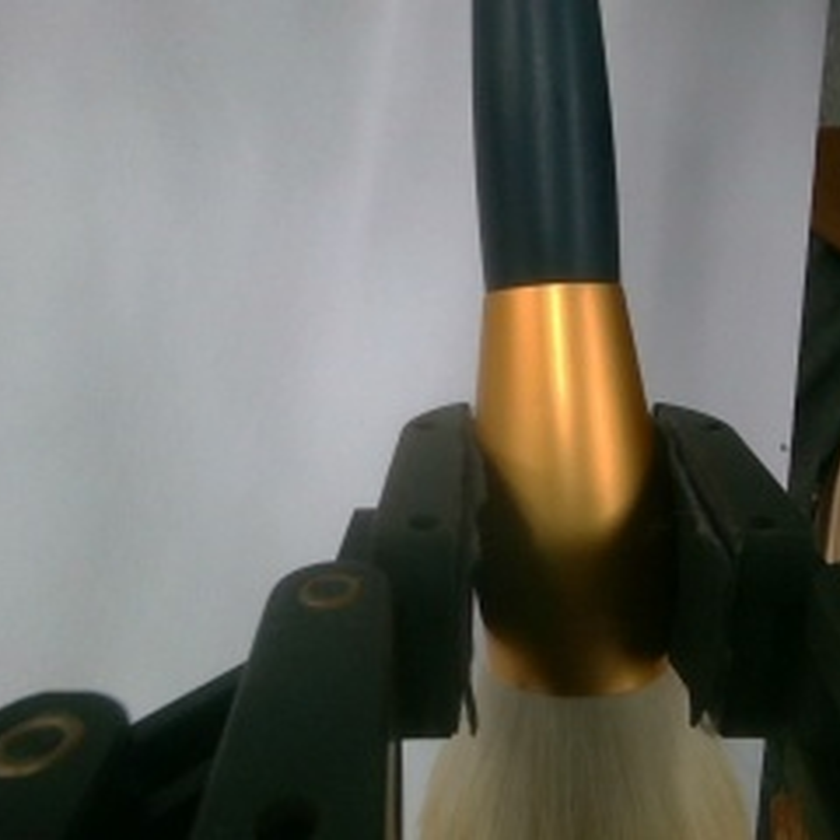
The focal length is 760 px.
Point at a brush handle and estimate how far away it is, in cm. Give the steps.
Location: (544, 127)
Endpoints: (479, 145), (612, 138)
Size in the image = √((612 − 479)² + (145 − 138)²) = 133 px
Physical size ≈ 1.3 cm
Distance from the camera = focal length × physical size / size in the image = 760 × 1.3 / 133 = 7.4 cm
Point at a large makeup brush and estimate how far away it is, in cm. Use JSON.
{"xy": [586, 761], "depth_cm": 7.6}
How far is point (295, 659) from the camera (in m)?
0.058
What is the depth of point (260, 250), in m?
0.201
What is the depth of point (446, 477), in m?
0.073
